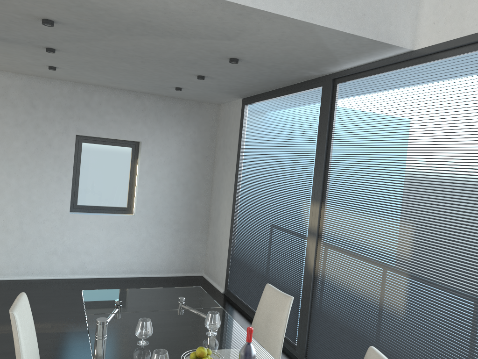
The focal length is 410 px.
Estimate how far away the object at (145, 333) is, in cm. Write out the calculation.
Opposite edges: (143, 317), (143, 346)
True size ≈ 16.0 cm
Size in the image = 346 - 317 = 29 px
Distance = focal length · true size / size in the image = 410 · 16.0 / 29 = 226.2 cm
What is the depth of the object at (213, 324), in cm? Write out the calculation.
Opposite edges: (212, 310), (212, 335)
True size ≈ 15.4 cm
Size in the image = 335 - 310 = 25 px
Distance = focal length · true size / size in the image = 410 · 15.4 / 25 = 252.6 cm
